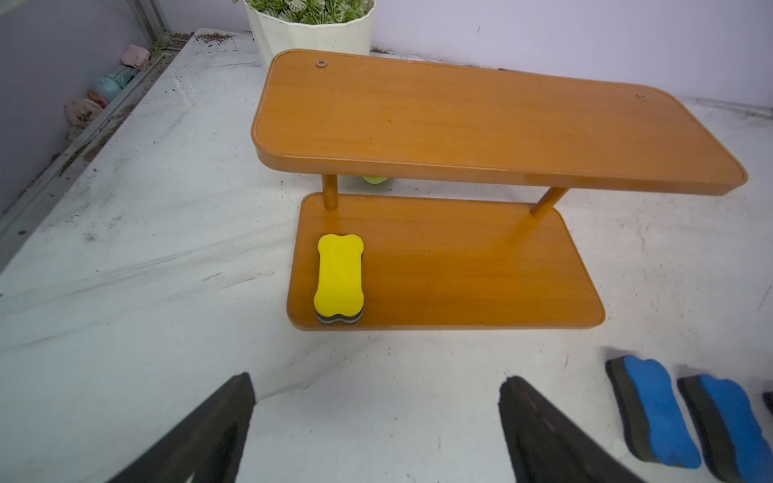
the yellow eraser at (339, 299) grip opening: 0.034 m.
length (the yellow eraser at (339, 299)): 0.070 m.
the blue eraser at (658, 440) camera distance: 0.197 m.
